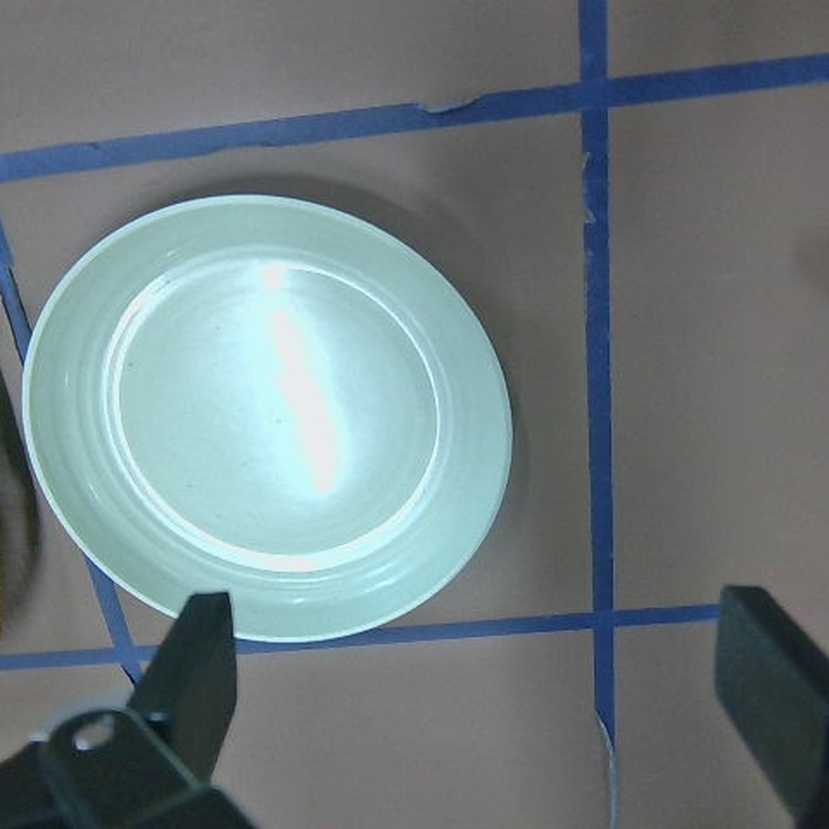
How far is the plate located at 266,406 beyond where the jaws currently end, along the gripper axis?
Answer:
185 mm
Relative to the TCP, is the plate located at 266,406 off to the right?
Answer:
no
